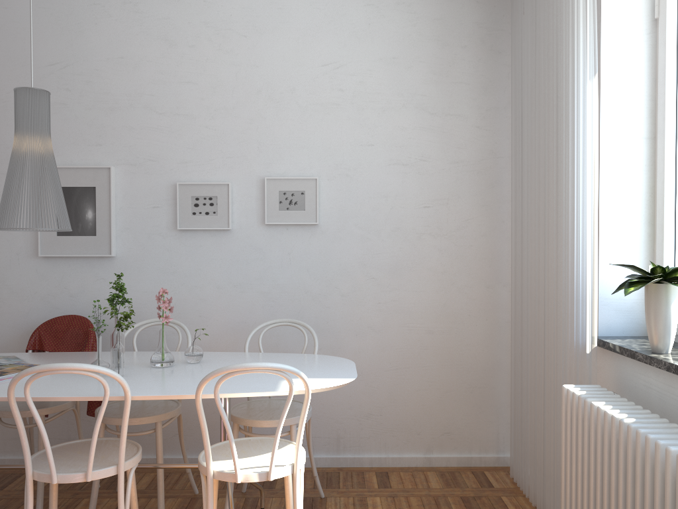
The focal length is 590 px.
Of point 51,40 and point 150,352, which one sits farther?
point 51,40

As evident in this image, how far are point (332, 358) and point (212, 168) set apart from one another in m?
1.41

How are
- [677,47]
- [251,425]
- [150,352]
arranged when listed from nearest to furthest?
[677,47]
[251,425]
[150,352]

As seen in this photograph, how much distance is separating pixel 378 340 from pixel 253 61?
1796 mm

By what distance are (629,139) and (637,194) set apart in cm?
22

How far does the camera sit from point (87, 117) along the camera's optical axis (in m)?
3.44

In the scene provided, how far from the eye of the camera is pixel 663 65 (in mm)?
2302

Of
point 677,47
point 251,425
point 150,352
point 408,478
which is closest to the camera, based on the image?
point 677,47

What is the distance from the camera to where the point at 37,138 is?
7.94ft

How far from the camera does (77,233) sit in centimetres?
341

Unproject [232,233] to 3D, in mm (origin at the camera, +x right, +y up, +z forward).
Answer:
(-632, 184, 3467)

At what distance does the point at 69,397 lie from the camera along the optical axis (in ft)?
6.79

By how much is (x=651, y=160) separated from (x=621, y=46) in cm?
48

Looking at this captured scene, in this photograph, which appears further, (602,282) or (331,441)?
(331,441)

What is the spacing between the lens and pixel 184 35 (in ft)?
11.3

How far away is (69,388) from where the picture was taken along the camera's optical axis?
219 centimetres

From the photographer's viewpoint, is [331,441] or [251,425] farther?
[331,441]

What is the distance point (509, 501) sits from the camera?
301cm

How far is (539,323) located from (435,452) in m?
1.14

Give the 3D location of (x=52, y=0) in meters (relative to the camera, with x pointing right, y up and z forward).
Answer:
(-1.67, 1.54, 3.43)

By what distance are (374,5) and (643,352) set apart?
2.47 m

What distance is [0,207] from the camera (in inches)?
93.9

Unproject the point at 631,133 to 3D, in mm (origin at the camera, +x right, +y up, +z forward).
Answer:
(1186, 531, 2377)
